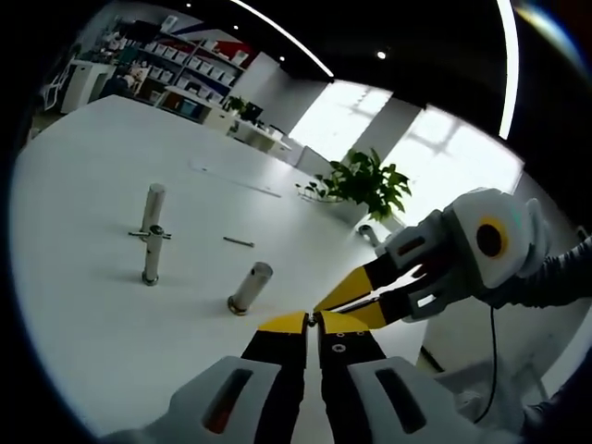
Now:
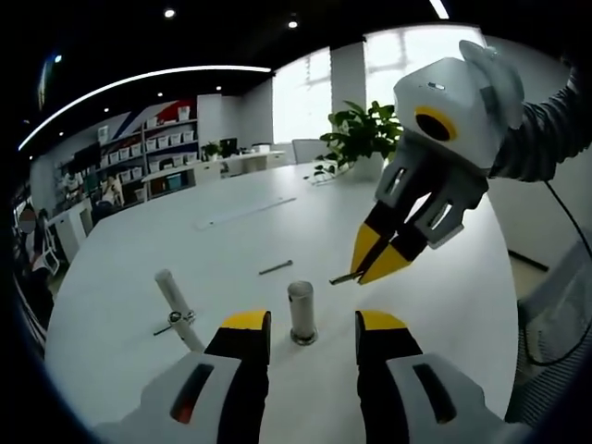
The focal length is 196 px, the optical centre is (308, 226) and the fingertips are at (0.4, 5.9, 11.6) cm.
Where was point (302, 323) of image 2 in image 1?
[247, 296]
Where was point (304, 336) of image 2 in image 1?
[239, 307]
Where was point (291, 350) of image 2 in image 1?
[223, 312]
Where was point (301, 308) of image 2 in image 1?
[256, 284]
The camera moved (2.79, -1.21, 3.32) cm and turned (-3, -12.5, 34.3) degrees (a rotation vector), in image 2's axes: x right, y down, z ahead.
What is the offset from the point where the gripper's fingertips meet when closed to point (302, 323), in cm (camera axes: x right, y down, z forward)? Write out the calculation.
Same point in image 1: (247, 296)
Lens distortion: small
Corrected for the turn = (247, 296) rotated by (3, 12.5, -34.3) degrees = (334, 293)
Disparity in x = 334 - 302 = 32 px
Pixels from centre = 334 - 308 = 26 px
Depth = (focal length * move right - pixels from centre * move ahead) / disparity = (196 * 2.79 - 26 * 3.32) / 32 = (546.84 - 86.32) / 32 = 460.52 / 32 = 14.4 cm
Right of the camera ~ -0.5 cm
Down from the camera ~ 7.8 cm
Offset = (right, down, depth) - fingertips = (-0.5, 7.8, 14.4) - (0.4, 5.9, 11.6) = (-0.9, 1.9, 2.8) cm
Between the fingers? no
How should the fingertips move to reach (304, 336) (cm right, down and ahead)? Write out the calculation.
Same point in image 1: (239, 307)
Lens distortion: significant, but it mostly cancels in the depth
Corrected for the turn = (239, 307) rotated by (3, 12.5, -34.3) degrees = (334, 305)
Disparity in y = 305 - 336 = -31 px
Pixels from centre = 305 - 226 = 79 px
Depth = (focal length * move down - pixels from centre * move ahead) / disparity = (196 * (-1.21) - 79 * 3.32) / (-31) = (-237.16 - 262.28) / (-31) = -499.44 / (-31) = 16.1 cm
Right of the camera ~ -0.4 cm
Down from the camera ~ 10.1 cm
Offset = (right, down, depth) - fingertips = (-0.4, 10.1, 16.1) - (0.4, 5.9, 11.6) = (-0.8, 4.2, 4.5) cm
Between the fingers? no
